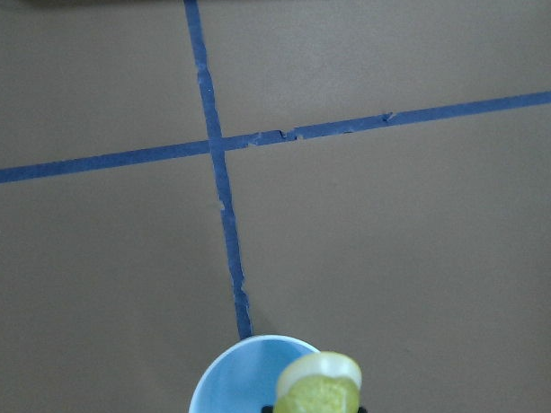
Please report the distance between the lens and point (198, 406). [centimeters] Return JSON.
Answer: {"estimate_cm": 19.7}
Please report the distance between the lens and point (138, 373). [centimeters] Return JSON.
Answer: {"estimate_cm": 26.8}
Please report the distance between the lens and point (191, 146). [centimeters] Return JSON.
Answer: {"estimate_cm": 29.6}
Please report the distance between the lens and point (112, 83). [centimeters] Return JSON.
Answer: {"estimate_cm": 29.8}
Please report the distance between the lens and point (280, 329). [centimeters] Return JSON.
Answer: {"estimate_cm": 28.0}
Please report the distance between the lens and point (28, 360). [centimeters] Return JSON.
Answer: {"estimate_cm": 26.4}
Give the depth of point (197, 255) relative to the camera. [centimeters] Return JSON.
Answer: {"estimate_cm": 28.3}
